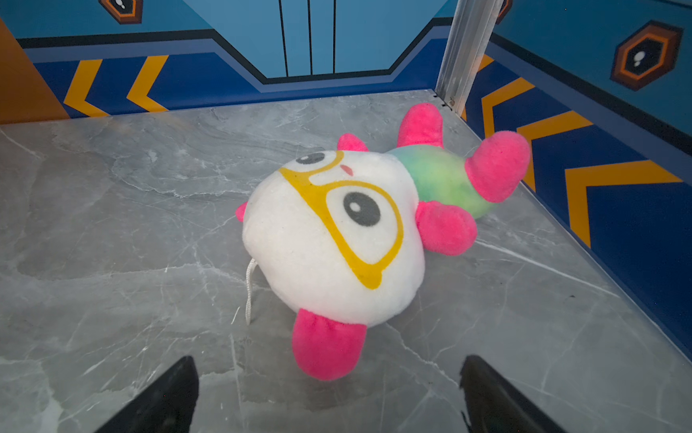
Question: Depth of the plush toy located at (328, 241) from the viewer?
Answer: 134 mm

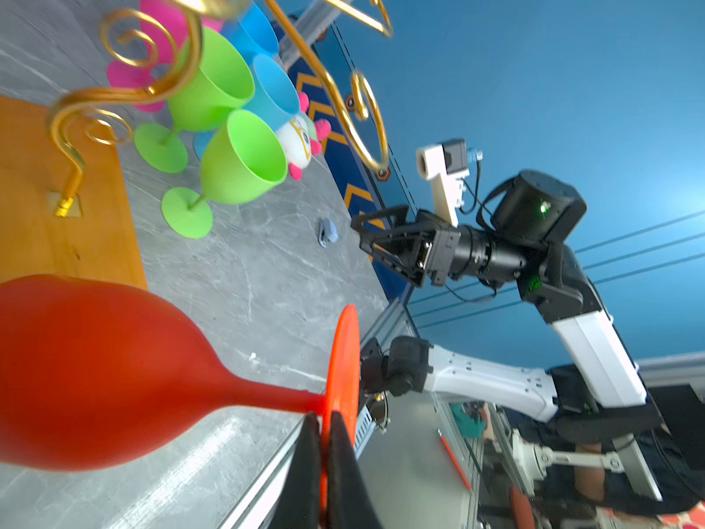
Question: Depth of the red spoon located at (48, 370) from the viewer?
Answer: 82 mm

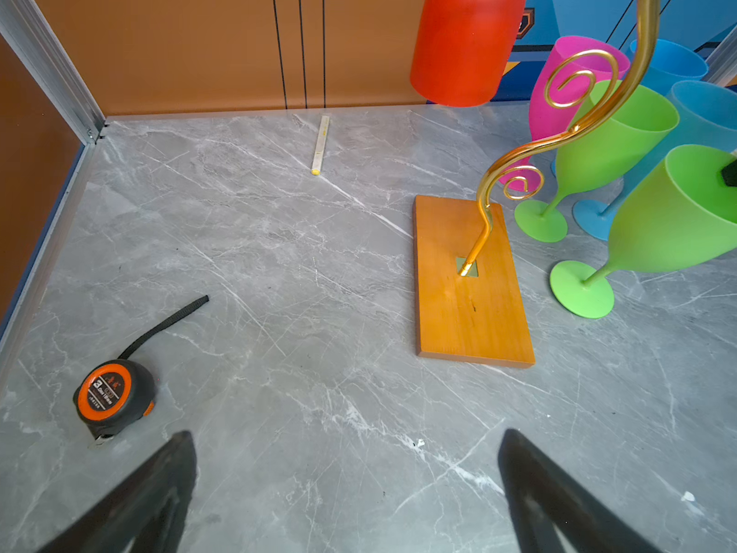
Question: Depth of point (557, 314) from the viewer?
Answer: 391 mm

